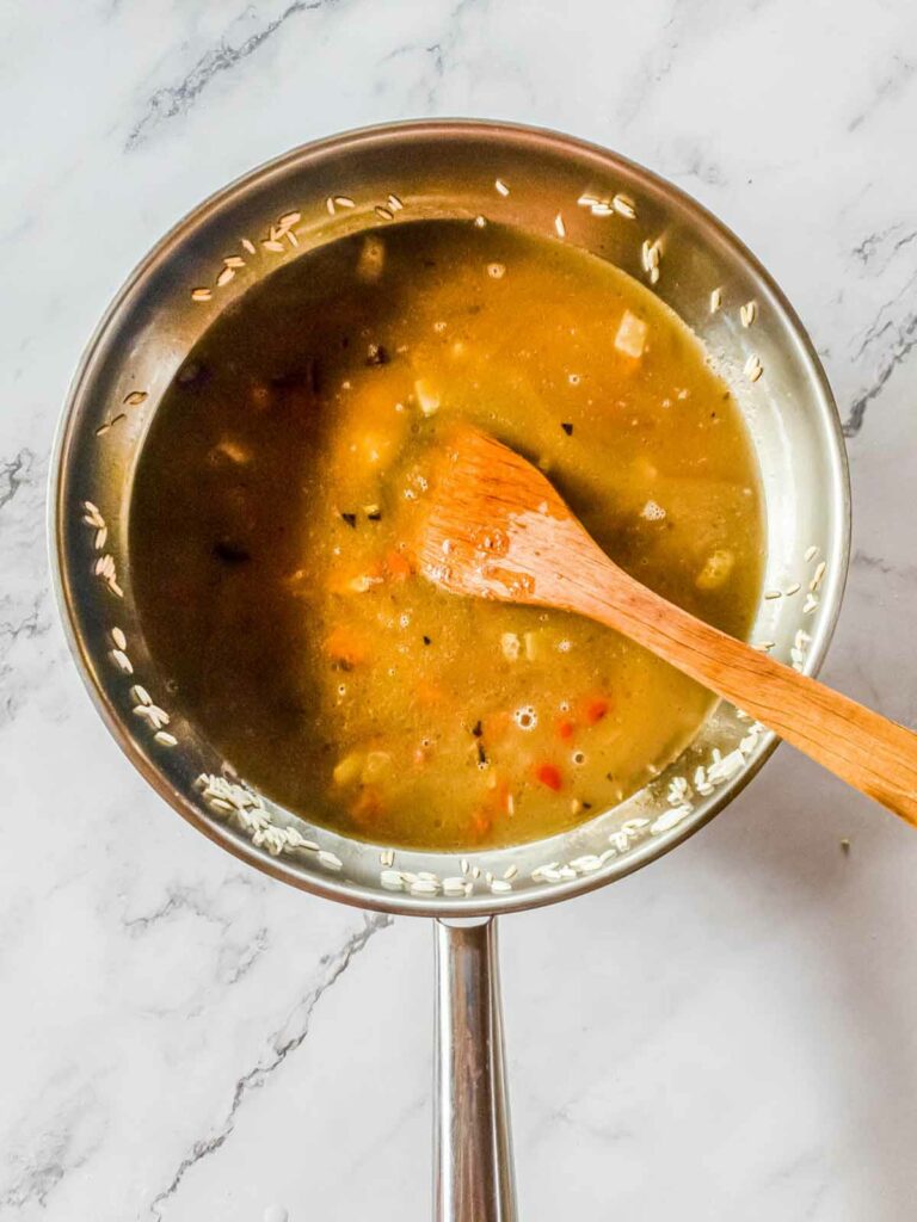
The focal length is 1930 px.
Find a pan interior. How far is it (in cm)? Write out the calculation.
Position in the image: (358, 208)
Edges: (133, 758), (725, 233)
Apparent size = sqrt((725 - 133)^2 + (758 - 233)^2) = 791 px
Physical size: about 26.0 cm
Distance from the camera = focal length * physical size / apparent size = 1930 * 26.0 / 791 = 63.4 cm
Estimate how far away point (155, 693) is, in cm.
64.0
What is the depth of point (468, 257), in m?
0.65
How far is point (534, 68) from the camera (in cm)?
68.6
